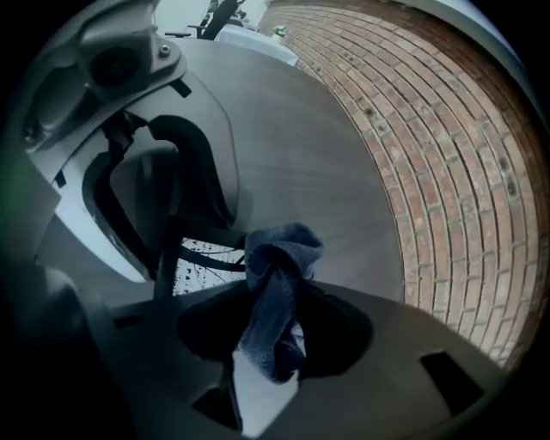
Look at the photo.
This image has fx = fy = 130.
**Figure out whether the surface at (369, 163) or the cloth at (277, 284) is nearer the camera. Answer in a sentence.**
The cloth at (277, 284) is nearer the lens.

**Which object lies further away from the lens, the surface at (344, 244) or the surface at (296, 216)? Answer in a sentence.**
I think the surface at (344, 244).

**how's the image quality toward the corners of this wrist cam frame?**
Dark, with heavy fisheye vignetting.

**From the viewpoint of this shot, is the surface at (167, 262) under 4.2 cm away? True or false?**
false

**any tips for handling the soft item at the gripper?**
Keep a gentle but firm pinch on it and move slowly so the loose ends don't snag.

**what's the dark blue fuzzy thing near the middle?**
A bunched-up cloth.

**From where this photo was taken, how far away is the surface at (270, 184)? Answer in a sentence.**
That's 16.2 cm.

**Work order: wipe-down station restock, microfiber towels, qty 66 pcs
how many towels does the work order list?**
The work order lists 66 pcs.

